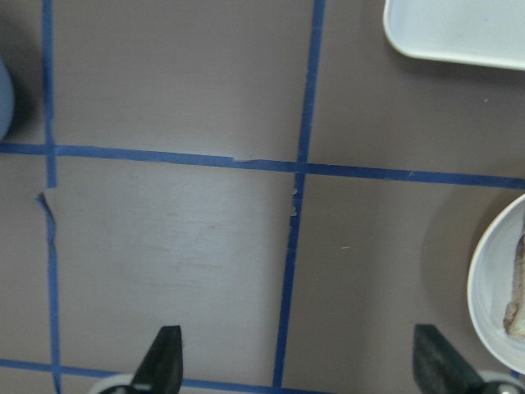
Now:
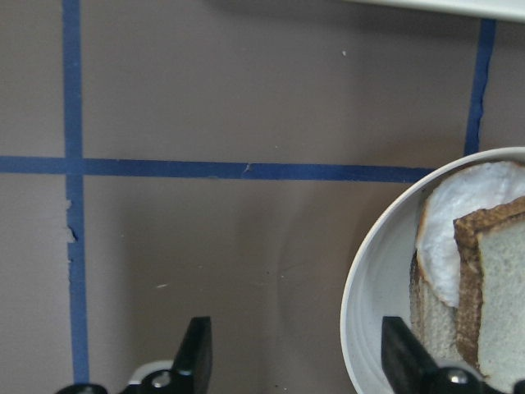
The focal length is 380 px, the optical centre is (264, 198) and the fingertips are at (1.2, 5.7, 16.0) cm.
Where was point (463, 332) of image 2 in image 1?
out of view
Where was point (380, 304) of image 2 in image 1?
[491, 271]
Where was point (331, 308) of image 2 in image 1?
[457, 272]
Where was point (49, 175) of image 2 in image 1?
[285, 172]
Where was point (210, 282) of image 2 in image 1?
[377, 248]
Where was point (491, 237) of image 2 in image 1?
out of view
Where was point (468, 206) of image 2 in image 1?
out of view
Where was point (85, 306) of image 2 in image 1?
[295, 256]
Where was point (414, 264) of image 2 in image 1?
[520, 245]
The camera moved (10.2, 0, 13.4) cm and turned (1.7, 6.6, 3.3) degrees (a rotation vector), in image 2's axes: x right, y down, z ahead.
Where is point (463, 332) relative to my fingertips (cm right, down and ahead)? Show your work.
Match in image 1: out of view, so can't triangulate
Depth ≈ 21.9 cm
Right of the camera = (x - centre x) * depth / focal length = (463 - 264) * 21.9 / 380 = 11.5 cm
Down from the camera = (y - centre y) * depth / focal length = (332 - 198) * 21.9 / 380 = 7.7 cm
From the fingertips = (right, down, depth) - fingertips = (11.5, 7.7, 21.9) - (1.2, 5.7, 16.0) = (10.3, 2.0, 5.9) cm
Would the fingertips close on that exact spot? no
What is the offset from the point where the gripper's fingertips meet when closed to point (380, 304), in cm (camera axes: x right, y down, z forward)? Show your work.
Match in image 1: (491, 271)
Lens distortion: small
Corrected for the turn = (491, 271) rotated by (-1.7, -6.6, -3.3) degrees = (440, 267)
Disparity in x = 440 - 380 = 60 px
Pixels from centre = 440 - 264 = 176 px
Depth = (focal length * move right - pixels from centre * move ahead) / disparity = (380 * 10.2 - 176 * 13.4) / 60 = (3876 - 2358.4) / 60 = 1517.6 / 60 = 25.3 cm
Right of the camera = (x - centre x) * depth / focal length = (380 - 264) * 25.3 / 380 = 7.7 cm
Down from the camera = (y - centre y) * depth / focal length = (304 - 198) * 25.3 / 380 = 7.1 cm
From the fingertips = (right, down, depth) - fingertips = (7.7, 7.1, 25.3) - (1.2, 5.7, 16.0) = (6.5, 1.4, 9.3) cm
Would the fingertips close on that exact spot? no
